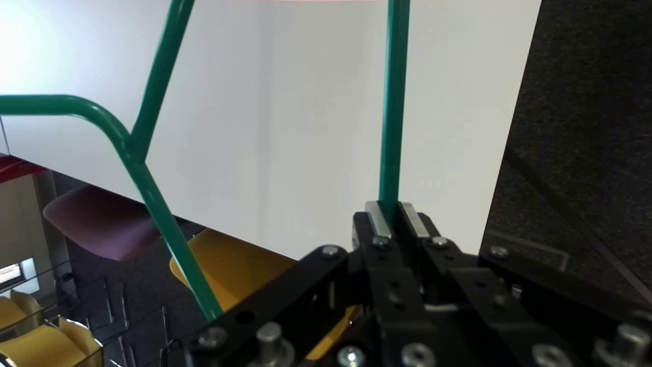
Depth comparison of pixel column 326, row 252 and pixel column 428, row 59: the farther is pixel column 428, row 59.
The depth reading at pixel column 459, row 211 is 0.51m.
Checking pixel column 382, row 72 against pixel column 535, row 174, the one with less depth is pixel column 382, row 72.
